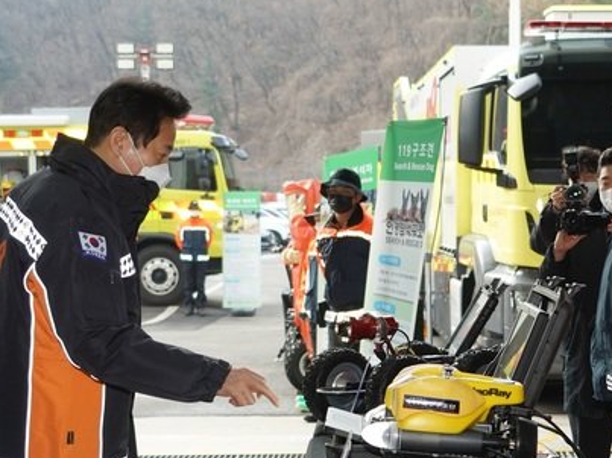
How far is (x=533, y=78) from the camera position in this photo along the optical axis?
29.0 feet

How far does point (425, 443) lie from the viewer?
13.8 feet

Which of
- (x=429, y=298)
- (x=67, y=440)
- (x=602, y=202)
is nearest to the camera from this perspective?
(x=67, y=440)

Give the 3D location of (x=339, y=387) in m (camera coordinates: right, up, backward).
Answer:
(0.19, -0.89, -6.94)

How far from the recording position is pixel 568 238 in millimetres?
5749

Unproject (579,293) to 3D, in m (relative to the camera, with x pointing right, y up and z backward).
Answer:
(1.05, -0.25, -4.77)

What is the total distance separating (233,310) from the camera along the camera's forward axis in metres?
19.0

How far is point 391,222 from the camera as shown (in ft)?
26.3

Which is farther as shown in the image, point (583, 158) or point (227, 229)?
point (227, 229)

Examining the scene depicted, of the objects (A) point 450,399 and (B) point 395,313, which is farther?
(B) point 395,313

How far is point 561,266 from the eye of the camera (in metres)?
5.87

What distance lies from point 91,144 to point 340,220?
215 inches

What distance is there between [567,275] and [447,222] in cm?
613

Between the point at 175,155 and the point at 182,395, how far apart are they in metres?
17.0

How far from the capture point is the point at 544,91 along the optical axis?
30.5ft

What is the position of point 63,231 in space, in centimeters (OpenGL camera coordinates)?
(-63, -1, -324)

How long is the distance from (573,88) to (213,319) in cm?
984

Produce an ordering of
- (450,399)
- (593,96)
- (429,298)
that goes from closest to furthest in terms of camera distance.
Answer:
(450,399), (593,96), (429,298)

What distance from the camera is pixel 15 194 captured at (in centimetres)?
341

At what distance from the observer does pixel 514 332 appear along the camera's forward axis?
5.18 metres

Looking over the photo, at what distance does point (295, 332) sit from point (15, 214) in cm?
714

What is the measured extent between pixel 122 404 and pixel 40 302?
1.21 feet

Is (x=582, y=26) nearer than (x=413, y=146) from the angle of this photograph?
No
